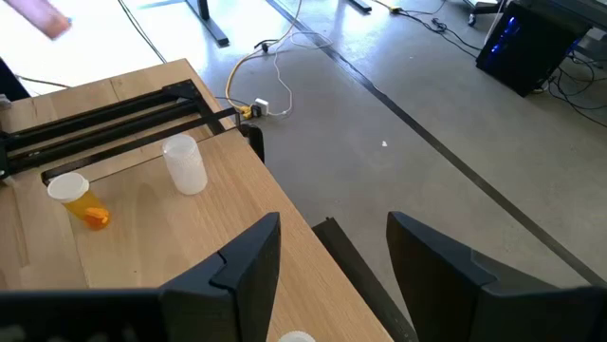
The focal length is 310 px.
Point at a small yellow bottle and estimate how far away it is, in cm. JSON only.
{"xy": [68, 190], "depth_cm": 25.1}
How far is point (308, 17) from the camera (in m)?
2.637
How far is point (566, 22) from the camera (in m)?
1.985
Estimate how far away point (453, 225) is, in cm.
152.1
